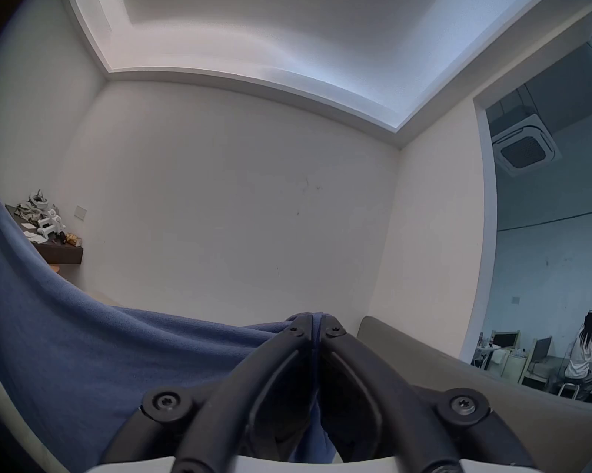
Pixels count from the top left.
**Question:** Need depth of the point at [343, 116] from the camera.
**Answer:** 141 cm.

**Question:** The point at [441, 131] and the point at [160, 113]: how much farther off is the second one?
**Answer:** 33 cm.

**Question:** What's the depth of the point at [432, 335] in this frame?
**Answer:** 73 cm.

**Question:** Estimate the camera's range to the point at [390, 195].
**Answer:** 148 cm.

